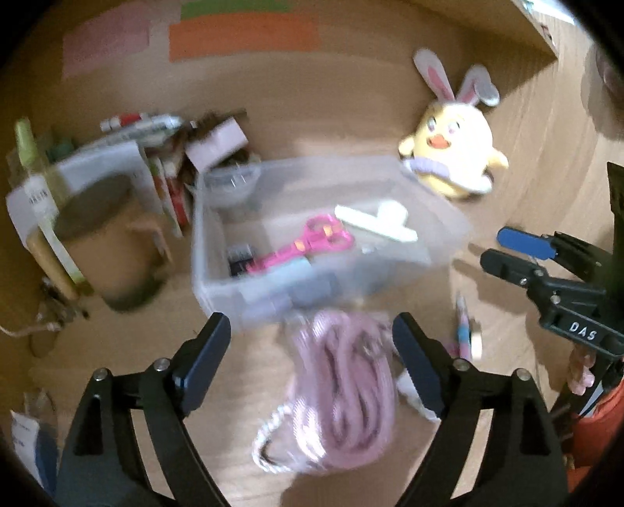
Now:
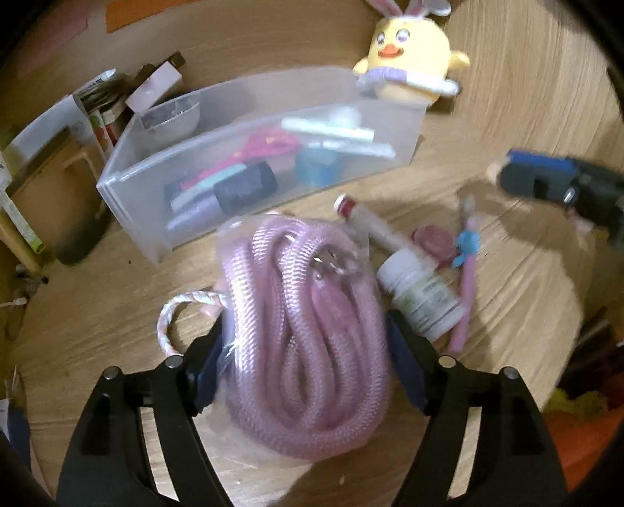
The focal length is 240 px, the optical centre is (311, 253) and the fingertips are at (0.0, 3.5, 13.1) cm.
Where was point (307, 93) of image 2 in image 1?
[359, 179]
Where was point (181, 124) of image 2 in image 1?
[244, 192]
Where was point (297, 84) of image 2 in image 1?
[351, 169]
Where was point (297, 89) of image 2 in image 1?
[352, 174]
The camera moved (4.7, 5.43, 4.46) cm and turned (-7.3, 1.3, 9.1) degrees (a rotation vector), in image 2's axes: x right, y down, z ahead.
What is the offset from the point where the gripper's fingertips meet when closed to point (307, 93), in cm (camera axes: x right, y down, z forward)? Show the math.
Same point in image 1: (359, 179)
Lens distortion: too large to triangulate
Estimated depth ≈ 25.6 cm
Right of the camera ≈ -0.6 cm
Down from the camera ≈ -20.2 cm
From the fingertips = (right, down, depth) - fingertips = (-0.6, -20.2, 25.6) - (0.0, 3.5, 13.1) = (-0.6, -23.7, 12.5) cm
Between the fingers? no
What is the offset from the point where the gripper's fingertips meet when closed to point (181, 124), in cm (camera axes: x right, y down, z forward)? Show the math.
Same point in image 1: (244, 192)
Lens distortion: too large to triangulate
Estimated depth ≈ 21.5 cm
Right of the camera ≈ -14.8 cm
Down from the camera ≈ -14.6 cm
From the fingertips = (right, down, depth) - fingertips = (-14.8, -14.6, 21.5) - (0.0, 3.5, 13.1) = (-14.8, -18.1, 8.4) cm
Between the fingers? no
